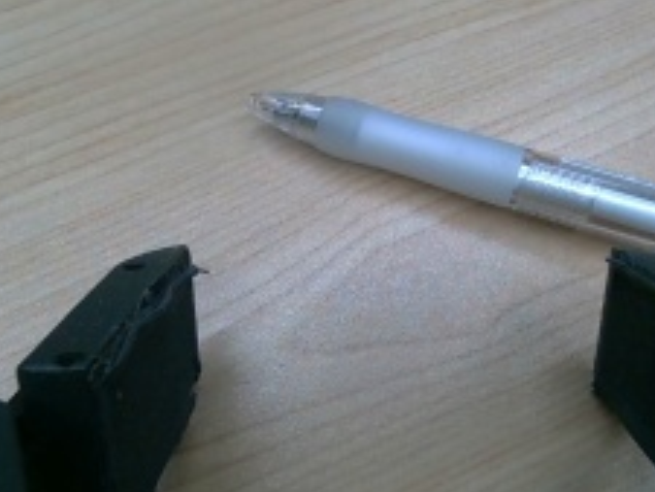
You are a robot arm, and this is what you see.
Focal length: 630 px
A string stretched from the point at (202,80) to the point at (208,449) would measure 0.08 m.
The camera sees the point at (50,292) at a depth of 0.11 m.
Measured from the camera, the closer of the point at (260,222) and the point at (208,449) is the point at (208,449).
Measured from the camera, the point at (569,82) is 0.14 m away.
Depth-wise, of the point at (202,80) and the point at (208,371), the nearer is the point at (208,371).
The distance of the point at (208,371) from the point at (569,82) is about 0.10 m.
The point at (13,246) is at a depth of 0.12 m.
